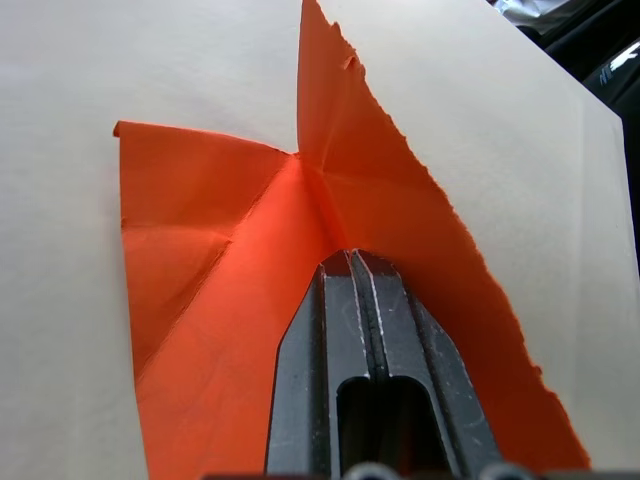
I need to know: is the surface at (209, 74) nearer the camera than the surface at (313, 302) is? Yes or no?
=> no
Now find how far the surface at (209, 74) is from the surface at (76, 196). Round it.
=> 8 centimeters
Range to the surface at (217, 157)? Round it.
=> 13 centimeters
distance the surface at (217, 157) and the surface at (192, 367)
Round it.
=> 7 centimeters
